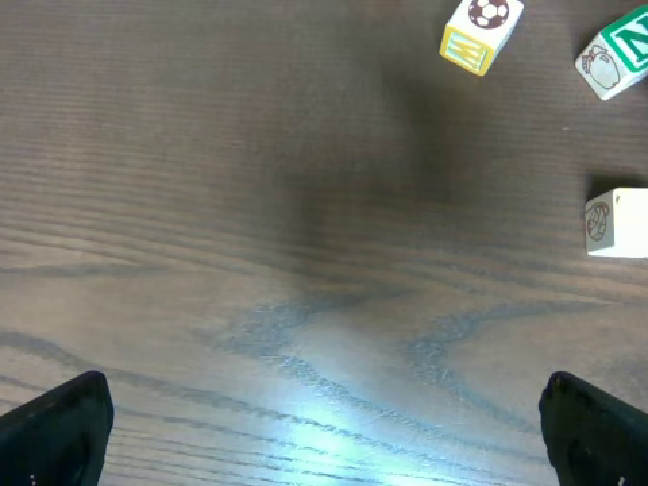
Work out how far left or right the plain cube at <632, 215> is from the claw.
right: 14.9 centimetres
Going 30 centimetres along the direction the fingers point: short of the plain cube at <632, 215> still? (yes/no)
no
